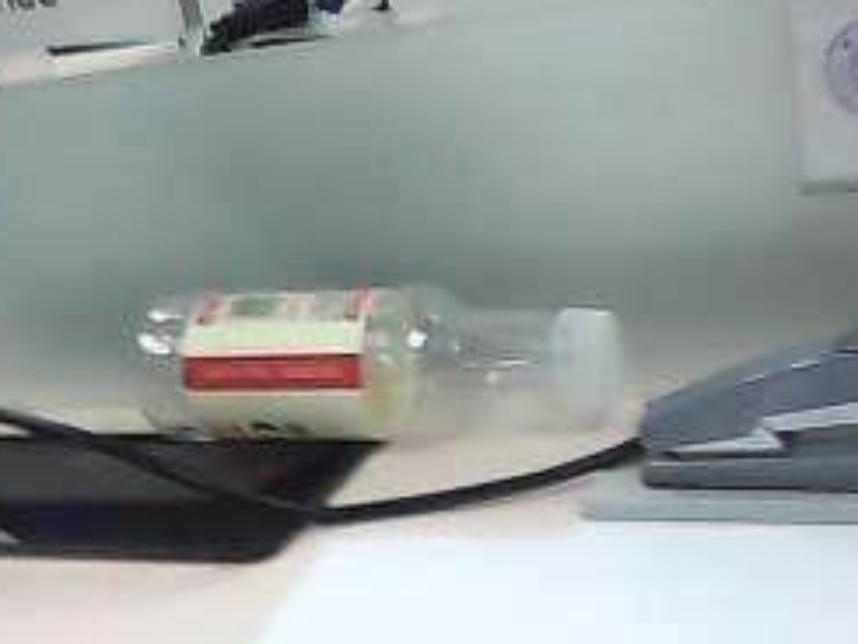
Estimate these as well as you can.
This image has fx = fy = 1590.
Judging by the image, how wide do you think the plastic bottle at (407, 362) is? Use meters.
0.062 m.
how long the plastic bottle at (407, 362) in real life
Use meters.
0.206 m.
If I'm looking through this camera, how far away is the plastic bottle at (407, 362)? Use meters.
0.645 m.
